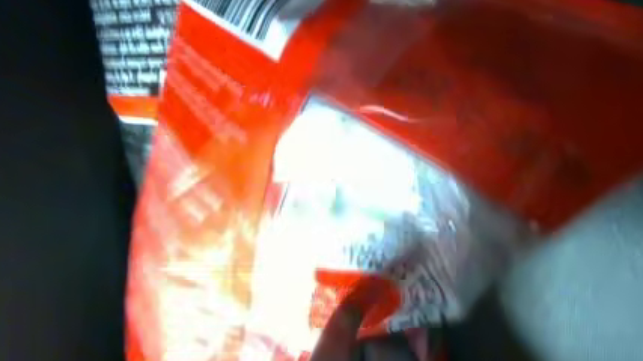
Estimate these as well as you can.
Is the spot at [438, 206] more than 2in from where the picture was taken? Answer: yes
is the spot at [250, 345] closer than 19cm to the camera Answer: yes
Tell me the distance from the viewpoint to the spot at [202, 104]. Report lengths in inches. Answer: around 4.5in
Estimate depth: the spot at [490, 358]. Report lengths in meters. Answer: around 0.126m
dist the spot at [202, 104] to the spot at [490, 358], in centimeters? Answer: around 9.7cm
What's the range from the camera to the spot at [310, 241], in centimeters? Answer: around 10.2cm
